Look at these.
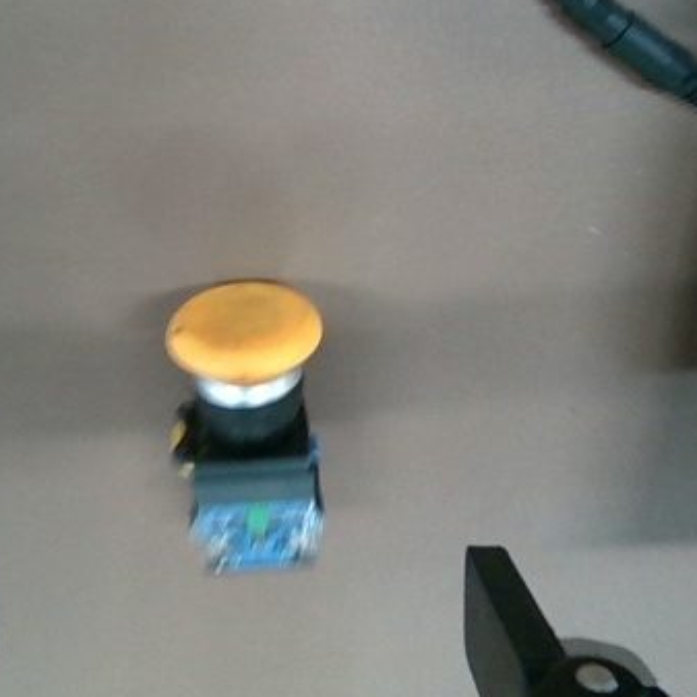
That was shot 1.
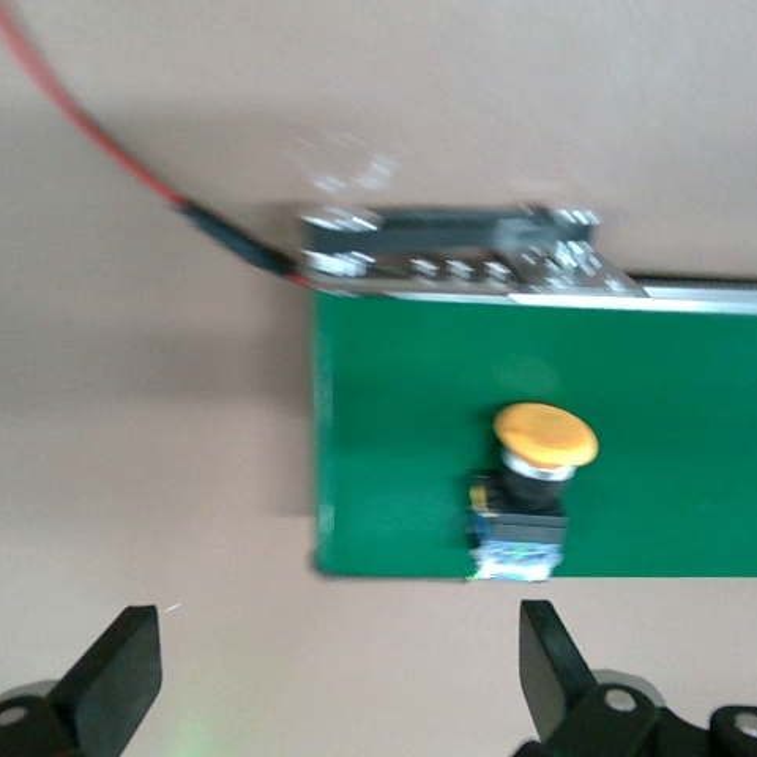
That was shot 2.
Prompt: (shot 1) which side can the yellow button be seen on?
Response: left

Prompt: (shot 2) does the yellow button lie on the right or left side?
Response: right

